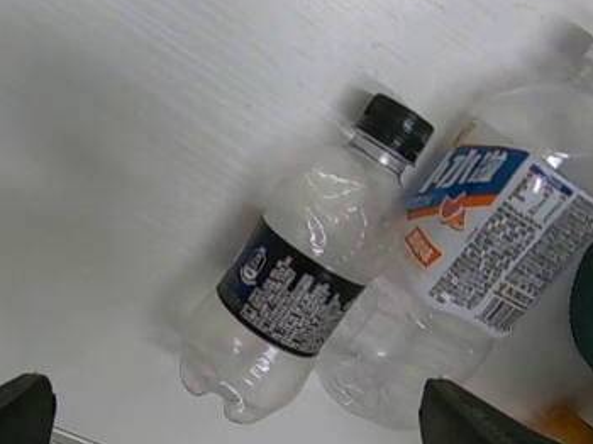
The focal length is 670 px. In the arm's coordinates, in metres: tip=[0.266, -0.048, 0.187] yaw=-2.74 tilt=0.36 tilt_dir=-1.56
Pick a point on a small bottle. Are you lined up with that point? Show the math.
Small bottle: pixel (327, 233)
Going straight down, the gripper lands at: (192, 149)
Gap right in the picture ≈ 0.051 m
Gap up in the picture ≈ -0.021 m
Picture right, in the arm's axes = (cos(yaw), sin(yaw)) = (cos(-2.74), sin(-2.74)) = (-0.920, -0.391)
Picture up, in the arm's axes = (-sin(yaw), cos(yaw)) = (0.391, -0.920)
Move = gap right × picture right + gap up × picture up = 0.051 × (-0.920, -0.391) + (-0.021) × (0.391, -0.920) = (-0.055, -0.001) m
Goal = tip + move = (0.266, -0.048) + (-0.055, -0.001) = (0.211, -0.049) m
Distance to move = √((-0.055)² + (-0.001)²) = 0.055 m
Lined up (within 0.02 m)? 0.055 ≥ 0.02, so no
